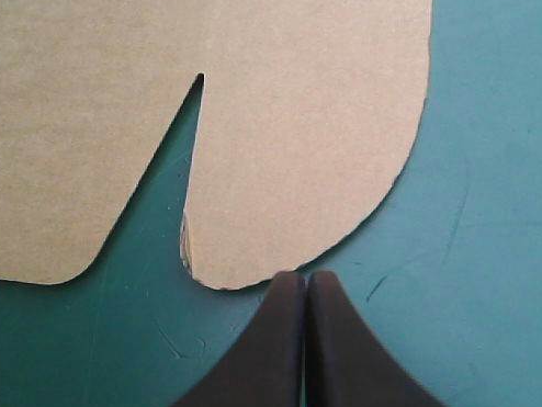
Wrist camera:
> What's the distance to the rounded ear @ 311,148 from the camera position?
220 mm from the camera.
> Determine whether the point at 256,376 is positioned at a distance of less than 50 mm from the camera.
Nope.
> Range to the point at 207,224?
The camera is 216 mm from the point at 207,224.
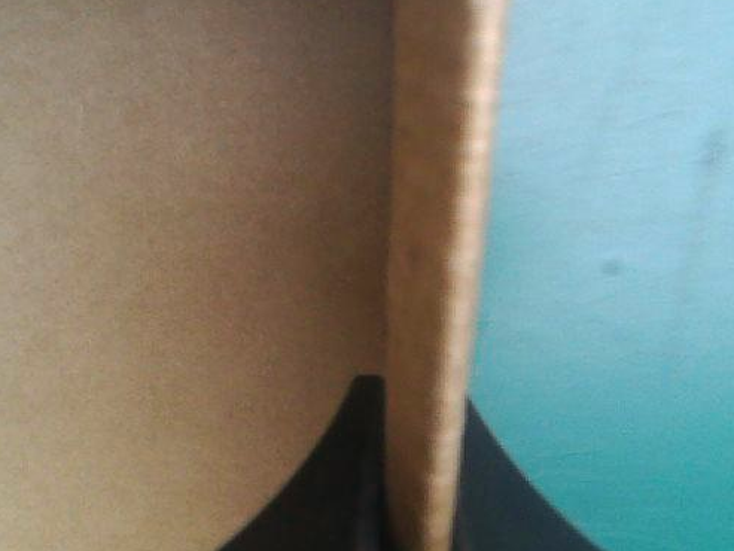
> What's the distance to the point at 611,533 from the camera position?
217 mm from the camera.
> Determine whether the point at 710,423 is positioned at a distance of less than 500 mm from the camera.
Yep.
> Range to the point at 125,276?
The camera is 179 mm from the point at 125,276.
